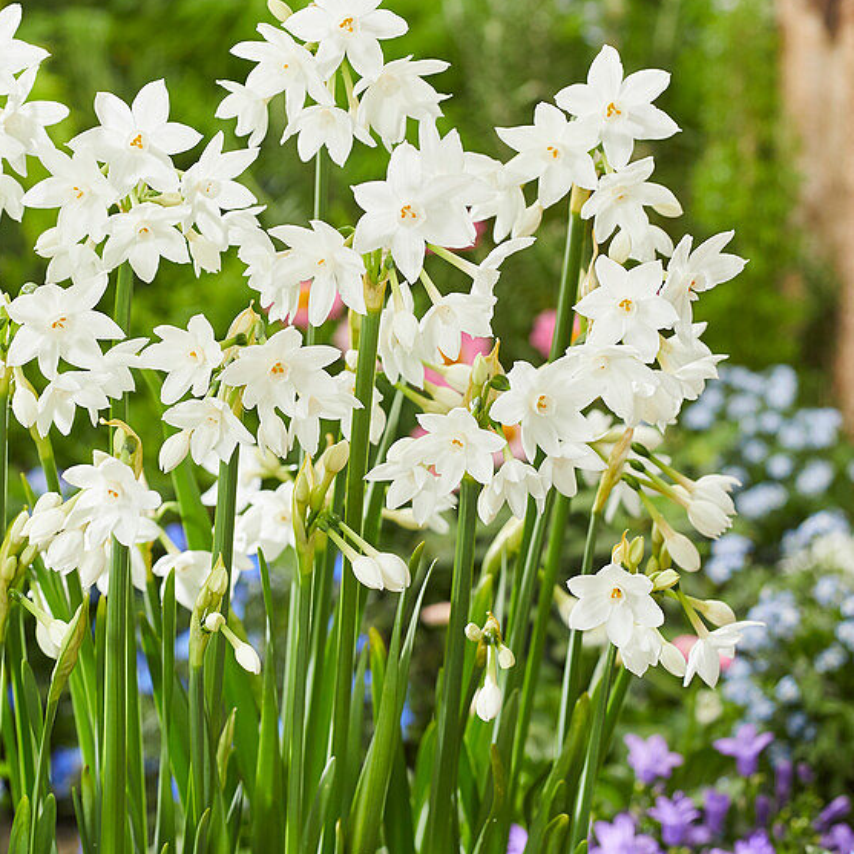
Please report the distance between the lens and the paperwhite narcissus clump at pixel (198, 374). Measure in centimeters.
roughly 65.5 cm

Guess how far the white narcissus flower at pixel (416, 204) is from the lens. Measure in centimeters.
roughly 64.6 cm

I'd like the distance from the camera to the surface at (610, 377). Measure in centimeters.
roughly 65.9 cm

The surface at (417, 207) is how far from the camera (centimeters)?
roughly 64.6 cm

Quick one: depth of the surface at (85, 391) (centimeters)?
roughly 65.3 cm

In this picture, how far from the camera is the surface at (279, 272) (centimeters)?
roughly 65.0 cm

